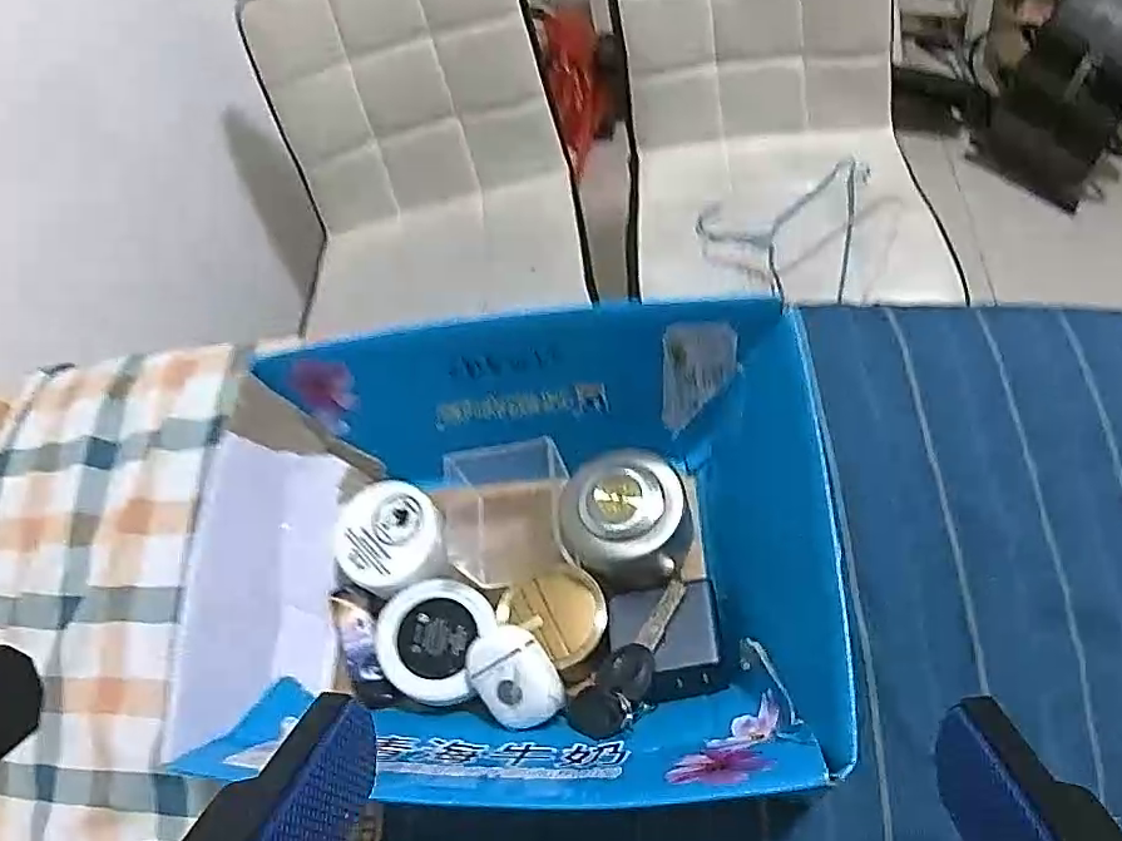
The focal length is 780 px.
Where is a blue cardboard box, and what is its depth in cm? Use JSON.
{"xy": [534, 768], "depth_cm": 33.6}
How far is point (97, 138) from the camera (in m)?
0.727
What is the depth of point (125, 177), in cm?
80.1
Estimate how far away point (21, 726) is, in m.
0.098
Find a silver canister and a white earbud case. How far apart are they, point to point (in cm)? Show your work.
Silver canister: at (622, 511), depth ≈ 40.4 cm
White earbud case: at (515, 674), depth ≈ 37.8 cm
Gap in the image plane ≈ 9.7 cm
Depth gap = 40.4 - 37.8 = 2.6 cm
Straight-line distance = √(gap in the image plane² + depth gap²) = √(9.7² + 2.6²) = 10.0 cm
